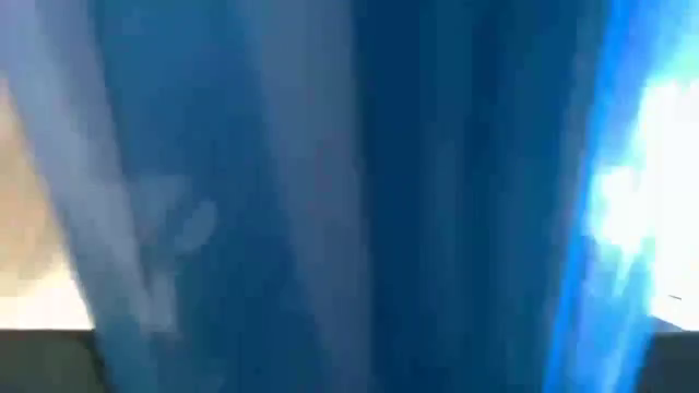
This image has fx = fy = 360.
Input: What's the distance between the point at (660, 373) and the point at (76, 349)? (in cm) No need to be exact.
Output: 7 cm
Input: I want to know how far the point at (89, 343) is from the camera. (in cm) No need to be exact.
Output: 3 cm
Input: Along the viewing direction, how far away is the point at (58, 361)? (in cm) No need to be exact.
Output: 3 cm
